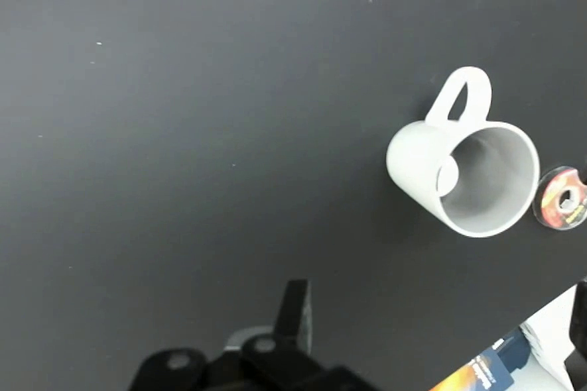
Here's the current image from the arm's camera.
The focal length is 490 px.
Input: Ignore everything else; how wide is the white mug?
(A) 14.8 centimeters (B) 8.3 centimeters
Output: B
